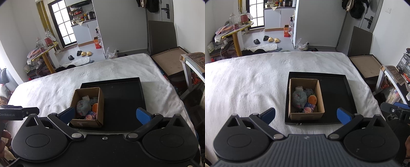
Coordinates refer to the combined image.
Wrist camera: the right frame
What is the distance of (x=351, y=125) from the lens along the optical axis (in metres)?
0.07

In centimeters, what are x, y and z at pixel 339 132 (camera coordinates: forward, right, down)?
(6.3, 2.5, 3.6)

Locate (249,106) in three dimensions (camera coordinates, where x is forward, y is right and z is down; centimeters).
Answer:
(44.9, -31.4, 11.6)

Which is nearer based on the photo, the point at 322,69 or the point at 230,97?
the point at 230,97

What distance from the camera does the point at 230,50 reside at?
1095 millimetres

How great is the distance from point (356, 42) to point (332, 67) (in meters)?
0.50

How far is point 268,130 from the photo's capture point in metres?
0.07

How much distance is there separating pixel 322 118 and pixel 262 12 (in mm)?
3247

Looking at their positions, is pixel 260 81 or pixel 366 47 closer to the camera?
pixel 260 81

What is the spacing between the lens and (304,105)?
0.45 m

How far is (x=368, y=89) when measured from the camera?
0.61m

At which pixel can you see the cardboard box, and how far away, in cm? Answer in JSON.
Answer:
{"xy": [306, 100], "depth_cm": 46.1}

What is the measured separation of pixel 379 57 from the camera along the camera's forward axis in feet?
2.85

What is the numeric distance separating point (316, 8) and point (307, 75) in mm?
1334

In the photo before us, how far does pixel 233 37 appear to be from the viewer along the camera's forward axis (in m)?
0.81

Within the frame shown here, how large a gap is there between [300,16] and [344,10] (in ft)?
2.64

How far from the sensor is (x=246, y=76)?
58.9 centimetres

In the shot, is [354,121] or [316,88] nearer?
[354,121]
